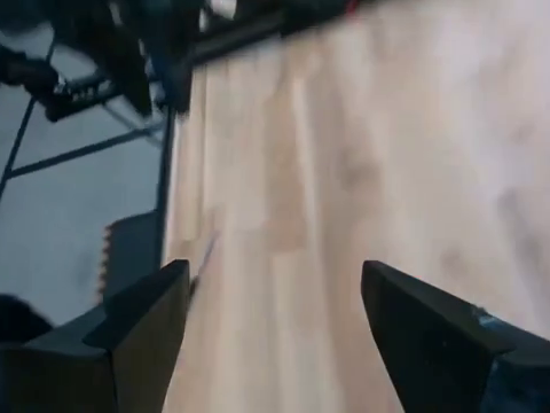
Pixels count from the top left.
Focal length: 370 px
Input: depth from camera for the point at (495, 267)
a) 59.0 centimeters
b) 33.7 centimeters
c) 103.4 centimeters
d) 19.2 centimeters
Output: b)
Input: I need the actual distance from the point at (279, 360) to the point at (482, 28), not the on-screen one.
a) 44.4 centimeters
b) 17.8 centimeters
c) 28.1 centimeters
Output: a)
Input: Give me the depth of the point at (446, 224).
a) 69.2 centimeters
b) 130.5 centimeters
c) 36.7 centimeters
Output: c)
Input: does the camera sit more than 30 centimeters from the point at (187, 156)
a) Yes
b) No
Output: a)
